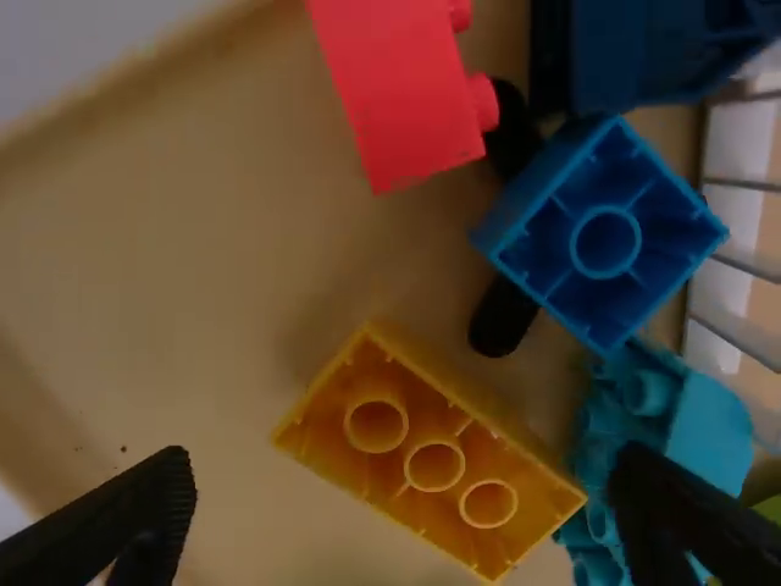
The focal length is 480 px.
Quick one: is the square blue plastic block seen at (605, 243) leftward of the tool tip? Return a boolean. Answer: false
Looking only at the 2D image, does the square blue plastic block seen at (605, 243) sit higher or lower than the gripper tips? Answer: In the 2D image, the square blue plastic block seen at (605, 243) appears higher than the gripper tips.
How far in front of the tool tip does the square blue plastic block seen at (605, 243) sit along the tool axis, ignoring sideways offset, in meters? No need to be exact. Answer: The square blue plastic block seen at (605, 243): 0.02m.
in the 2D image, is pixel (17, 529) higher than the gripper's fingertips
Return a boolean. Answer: False.
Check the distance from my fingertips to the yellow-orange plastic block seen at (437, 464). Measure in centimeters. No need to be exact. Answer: Distance is 2cm.
